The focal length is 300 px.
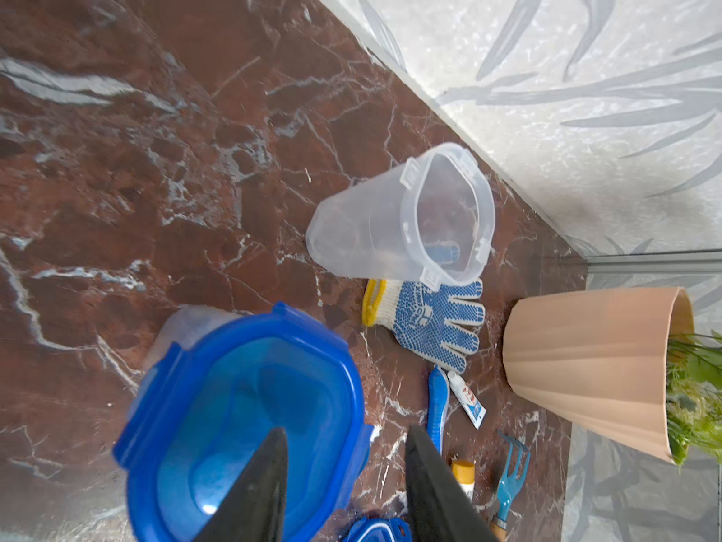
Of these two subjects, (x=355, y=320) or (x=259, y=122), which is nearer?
(x=259, y=122)

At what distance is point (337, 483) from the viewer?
4.92 inches

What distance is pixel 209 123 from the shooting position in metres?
0.23

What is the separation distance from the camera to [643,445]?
36.1 cm

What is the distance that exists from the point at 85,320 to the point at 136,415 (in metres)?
0.14

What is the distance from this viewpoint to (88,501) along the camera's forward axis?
183 mm

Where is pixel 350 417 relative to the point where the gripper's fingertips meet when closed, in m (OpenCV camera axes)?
(0.001, 0.009, 0.035)

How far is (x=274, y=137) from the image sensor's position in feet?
0.86

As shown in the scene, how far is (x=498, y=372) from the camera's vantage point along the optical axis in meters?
0.49

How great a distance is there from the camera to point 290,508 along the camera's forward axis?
0.12 metres

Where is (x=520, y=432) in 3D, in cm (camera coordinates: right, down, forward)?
(26.6, 25.4, 52.8)

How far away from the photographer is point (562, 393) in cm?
41.3

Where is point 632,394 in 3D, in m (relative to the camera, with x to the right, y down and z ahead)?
(0.295, 0.126, 0.348)

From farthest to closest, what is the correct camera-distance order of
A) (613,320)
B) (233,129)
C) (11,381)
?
(613,320)
(233,129)
(11,381)

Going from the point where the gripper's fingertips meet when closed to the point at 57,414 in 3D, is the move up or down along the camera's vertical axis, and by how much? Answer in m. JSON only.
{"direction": "down", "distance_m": 0.032}

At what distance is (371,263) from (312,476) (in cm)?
13.1

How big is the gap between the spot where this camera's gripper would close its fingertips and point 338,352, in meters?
0.04

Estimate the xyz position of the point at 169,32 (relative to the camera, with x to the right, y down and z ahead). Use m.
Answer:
(-0.140, -0.163, 0.213)

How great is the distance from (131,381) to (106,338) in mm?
32

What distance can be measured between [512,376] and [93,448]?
1.634 ft

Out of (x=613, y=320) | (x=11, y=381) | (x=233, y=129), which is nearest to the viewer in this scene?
(x=11, y=381)

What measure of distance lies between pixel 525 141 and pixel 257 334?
501 mm

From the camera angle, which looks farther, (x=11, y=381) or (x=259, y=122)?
(x=259, y=122)

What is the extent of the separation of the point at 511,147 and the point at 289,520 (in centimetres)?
52.6

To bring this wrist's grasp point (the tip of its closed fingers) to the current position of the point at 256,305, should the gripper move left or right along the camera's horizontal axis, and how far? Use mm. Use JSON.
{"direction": "left", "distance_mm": 83}

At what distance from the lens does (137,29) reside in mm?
201

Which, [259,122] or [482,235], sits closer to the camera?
[482,235]
